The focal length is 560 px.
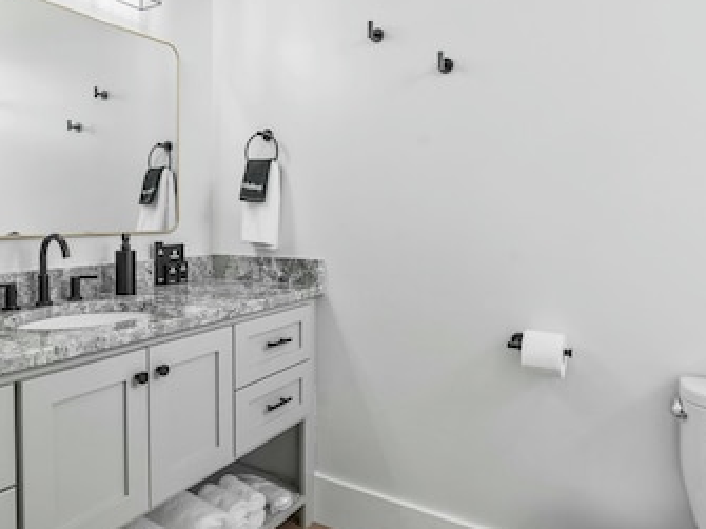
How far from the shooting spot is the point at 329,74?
2.07 metres

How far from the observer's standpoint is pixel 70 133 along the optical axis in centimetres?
178

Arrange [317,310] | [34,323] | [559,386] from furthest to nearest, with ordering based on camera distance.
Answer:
[317,310] > [559,386] > [34,323]

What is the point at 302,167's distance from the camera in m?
2.14

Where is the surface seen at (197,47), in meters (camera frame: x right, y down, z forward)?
(-0.68, -0.94, 2.27)

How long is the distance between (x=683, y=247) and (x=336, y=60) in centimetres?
126

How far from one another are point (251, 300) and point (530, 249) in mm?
882

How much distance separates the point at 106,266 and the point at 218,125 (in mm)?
819

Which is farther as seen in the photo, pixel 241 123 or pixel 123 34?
pixel 241 123

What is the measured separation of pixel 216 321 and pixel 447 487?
979 millimetres

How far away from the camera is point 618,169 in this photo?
65.2 inches

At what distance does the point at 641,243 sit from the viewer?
5.41ft

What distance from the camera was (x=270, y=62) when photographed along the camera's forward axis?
219 centimetres

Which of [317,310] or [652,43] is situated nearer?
[652,43]

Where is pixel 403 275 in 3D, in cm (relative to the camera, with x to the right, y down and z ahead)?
(16, 3, 200)

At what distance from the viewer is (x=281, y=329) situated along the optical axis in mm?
1944

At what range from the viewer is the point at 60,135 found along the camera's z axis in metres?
1.74

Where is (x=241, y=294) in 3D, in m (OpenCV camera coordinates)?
(-0.40, 0.10, 1.94)

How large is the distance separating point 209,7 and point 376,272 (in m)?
1.38

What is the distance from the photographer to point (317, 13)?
81.8 inches

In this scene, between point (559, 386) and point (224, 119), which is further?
point (224, 119)

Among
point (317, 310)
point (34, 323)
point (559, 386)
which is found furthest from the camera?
point (317, 310)

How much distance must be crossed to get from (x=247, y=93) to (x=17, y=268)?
1133 millimetres
